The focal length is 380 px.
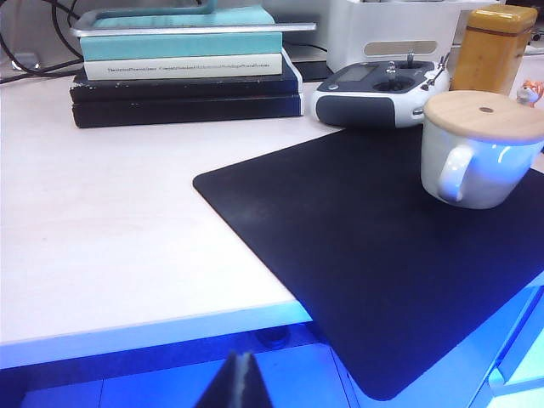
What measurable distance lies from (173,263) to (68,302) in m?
0.073

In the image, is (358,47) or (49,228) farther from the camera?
(358,47)

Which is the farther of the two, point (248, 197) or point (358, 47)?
point (358, 47)

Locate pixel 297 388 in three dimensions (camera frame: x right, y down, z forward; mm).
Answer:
(46, 460, 970)

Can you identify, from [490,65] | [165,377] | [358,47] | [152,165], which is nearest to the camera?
[152,165]

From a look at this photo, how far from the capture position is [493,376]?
43.7cm

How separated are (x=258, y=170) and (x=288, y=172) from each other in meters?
0.032

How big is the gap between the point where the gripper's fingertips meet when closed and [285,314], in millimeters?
180

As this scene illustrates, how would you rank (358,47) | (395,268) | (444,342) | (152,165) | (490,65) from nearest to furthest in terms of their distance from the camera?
(444,342)
(395,268)
(152,165)
(490,65)
(358,47)

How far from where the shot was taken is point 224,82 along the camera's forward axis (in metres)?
0.498

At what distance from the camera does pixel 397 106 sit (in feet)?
1.453

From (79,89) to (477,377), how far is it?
1.915 ft

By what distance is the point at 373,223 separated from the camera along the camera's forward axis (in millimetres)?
334

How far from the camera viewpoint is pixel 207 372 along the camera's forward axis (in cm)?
101.1

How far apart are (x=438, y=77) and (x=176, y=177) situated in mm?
335

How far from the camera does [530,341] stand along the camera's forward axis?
0.383 metres

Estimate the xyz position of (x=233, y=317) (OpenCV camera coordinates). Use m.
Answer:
(-0.031, 0.077, 0.264)

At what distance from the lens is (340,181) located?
0.388m

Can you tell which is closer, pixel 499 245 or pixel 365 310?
pixel 365 310

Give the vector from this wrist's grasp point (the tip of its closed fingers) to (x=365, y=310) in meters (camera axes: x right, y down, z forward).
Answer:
(0.067, 0.033, 0.166)

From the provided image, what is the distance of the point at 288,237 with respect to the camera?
0.319 meters

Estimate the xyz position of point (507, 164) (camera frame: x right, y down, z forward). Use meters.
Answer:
(0.184, -0.033, 0.314)

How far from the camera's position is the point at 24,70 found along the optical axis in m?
0.630

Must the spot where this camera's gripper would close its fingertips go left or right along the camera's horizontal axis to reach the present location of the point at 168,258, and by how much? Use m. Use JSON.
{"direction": "left", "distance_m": 0.077}

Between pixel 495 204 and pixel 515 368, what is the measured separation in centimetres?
19.1

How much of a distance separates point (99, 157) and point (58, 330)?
22.9 centimetres

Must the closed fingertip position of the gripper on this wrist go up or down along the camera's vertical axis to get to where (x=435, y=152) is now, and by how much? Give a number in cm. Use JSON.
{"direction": "up", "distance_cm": 8.4}
